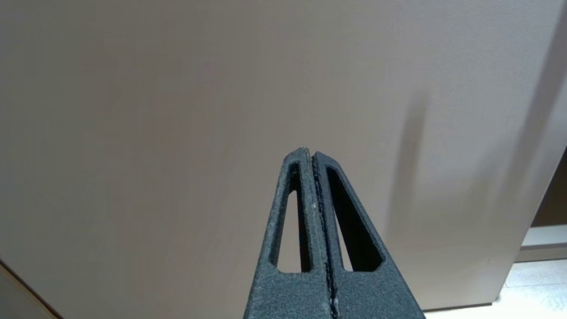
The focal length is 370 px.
Prompt: farther from camera: point (520, 160) or point (408, 94)? Answer in JSON.
Response: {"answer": "point (520, 160)"}

Prompt: depth of point (480, 293)
Give it in centimeters. Answer in JSON.
Response: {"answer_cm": 78.1}

Prompt: What's the z-distance of the door @ (170, 109) from the camera? Give it in centimeters. Answer in JSON.
Response: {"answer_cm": 47.3}

Prompt: I'm checking: point (535, 301) further than 150 cm from the camera? Answer in JSON.
Response: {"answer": false}

Prompt: Does point (65, 38) or point (441, 148) sit farther from the camera? Answer in JSON.
Response: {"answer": "point (441, 148)"}

